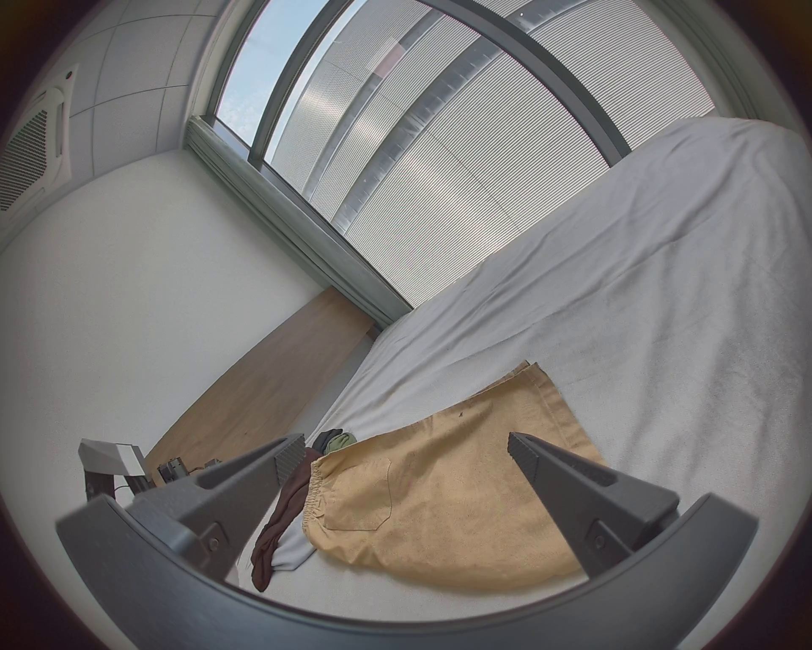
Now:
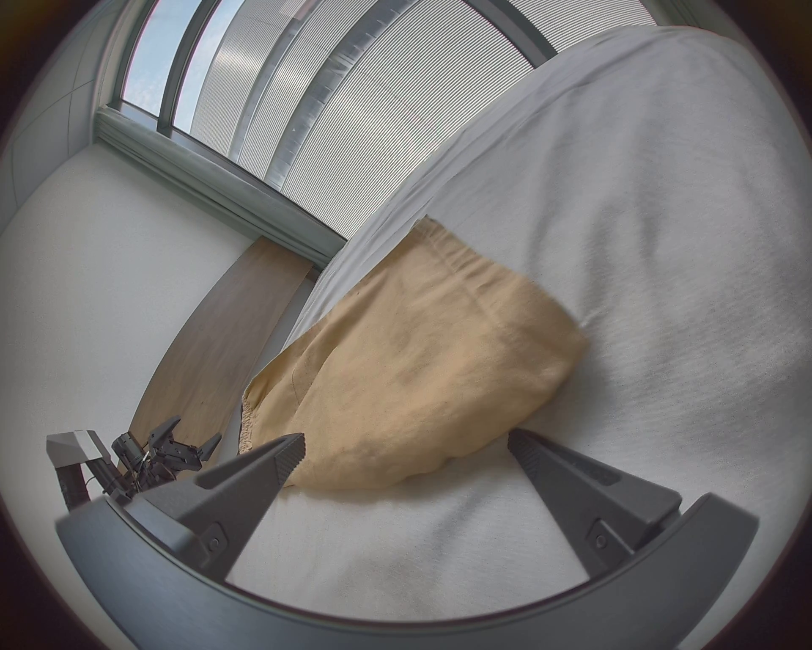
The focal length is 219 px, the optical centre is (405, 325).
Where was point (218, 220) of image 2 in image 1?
[293, 261]
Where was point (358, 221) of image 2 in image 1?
[422, 289]
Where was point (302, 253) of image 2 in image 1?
[367, 310]
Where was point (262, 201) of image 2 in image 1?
[339, 256]
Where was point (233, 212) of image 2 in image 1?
[309, 258]
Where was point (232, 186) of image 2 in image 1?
[313, 235]
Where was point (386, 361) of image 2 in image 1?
[512, 509]
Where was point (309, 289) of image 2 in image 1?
[368, 346]
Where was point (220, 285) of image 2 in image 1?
[286, 326]
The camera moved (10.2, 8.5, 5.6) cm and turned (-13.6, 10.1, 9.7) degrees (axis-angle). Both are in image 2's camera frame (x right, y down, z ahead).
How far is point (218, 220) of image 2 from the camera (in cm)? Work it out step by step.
Same point in image 1: (293, 261)
Lens distortion: too large to triangulate
Depth by eye ≈ 104.9 cm
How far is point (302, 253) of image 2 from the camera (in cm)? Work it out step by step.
Same point in image 1: (367, 310)
Lens distortion: too large to triangulate
Depth by eye ≈ 125.4 cm
